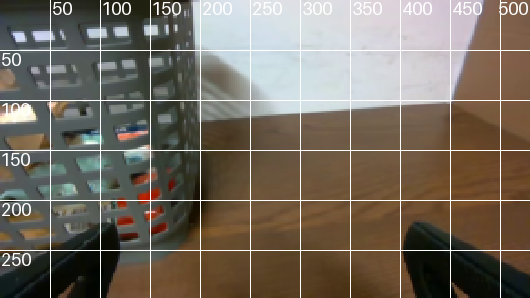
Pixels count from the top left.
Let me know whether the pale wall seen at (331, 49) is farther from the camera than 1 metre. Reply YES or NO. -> NO
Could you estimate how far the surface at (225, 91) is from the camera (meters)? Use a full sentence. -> The surface at (225, 91) appears at a camera distance of 0.601 metres.
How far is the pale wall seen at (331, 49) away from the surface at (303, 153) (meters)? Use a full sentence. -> Measured in 3D, the distance from the pale wall seen at (331, 49) to the surface at (303, 153) is 0.254 metres.
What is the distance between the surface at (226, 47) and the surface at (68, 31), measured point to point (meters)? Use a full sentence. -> The surface at (68, 31) lies at a distance from the surface at (226, 47) of about 0.426 metres.
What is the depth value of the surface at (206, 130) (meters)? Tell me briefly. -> The surface at (206, 130) sits 0.586 metres from the camera.
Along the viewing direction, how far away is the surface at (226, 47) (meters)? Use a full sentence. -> The surface at (226, 47) lies at roughly 0.554 metres from the camera.
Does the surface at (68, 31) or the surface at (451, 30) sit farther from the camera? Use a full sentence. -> From the camera's viewpoint, the farther of the surface at (68, 31) and the surface at (451, 30) is the surface at (451, 30).
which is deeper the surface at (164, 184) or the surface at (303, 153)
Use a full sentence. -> When the surface at (164, 184) and the surface at (303, 153) are compared by camera distance, the farther is the surface at (303, 153).
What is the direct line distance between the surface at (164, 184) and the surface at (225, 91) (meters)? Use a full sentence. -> A straight line from the surface at (164, 184) to the surface at (225, 91) would be 0.393 metres long.
